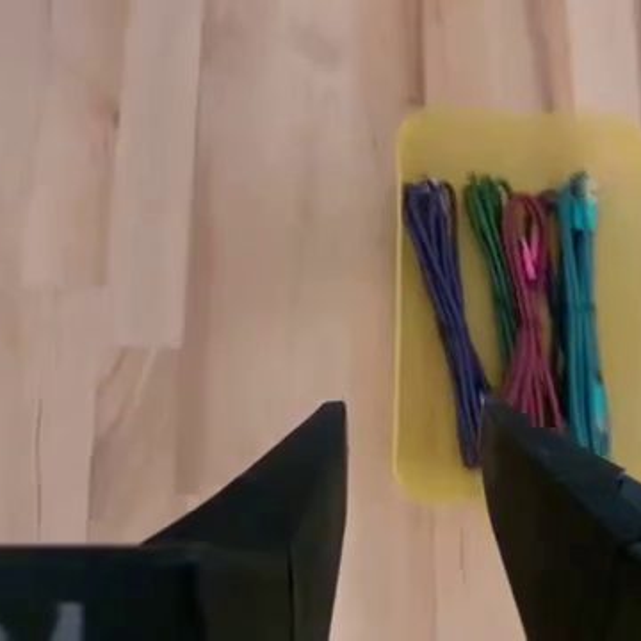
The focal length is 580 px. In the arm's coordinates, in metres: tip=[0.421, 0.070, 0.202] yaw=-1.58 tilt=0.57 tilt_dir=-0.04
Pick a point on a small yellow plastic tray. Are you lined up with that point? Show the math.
Small yellow plastic tray: at (624, 214)
Going straight down, the gripper lands at: (377, 439)
Gap right in the image ~ 0.148 m
Gap up in the image ~ 0.131 m
Image right, in the arm's axes = (cos(yaw), sin(yaw)) = (cos(-1.58), sin(-1.58)) = (-0.009, -1.000)
Image up, in the arm's axes = (-sin(yaw), cos(yaw)) = (1.000, -0.009)
Move = gap right * image right + gap up * image up = 0.148 * (-0.009, -1.000) + 0.131 * (1.000, -0.009) = (0.130, -0.149) m
New position = tip + move = (0.421, 0.070) + (0.130, -0.149) = (0.551, -0.079) m
Distance to move = sqrt(0.130**2 + (-0.149)**2) = 0.198 m
Lined up (within 0.02 m)? 0.198 >= 0.02, so no
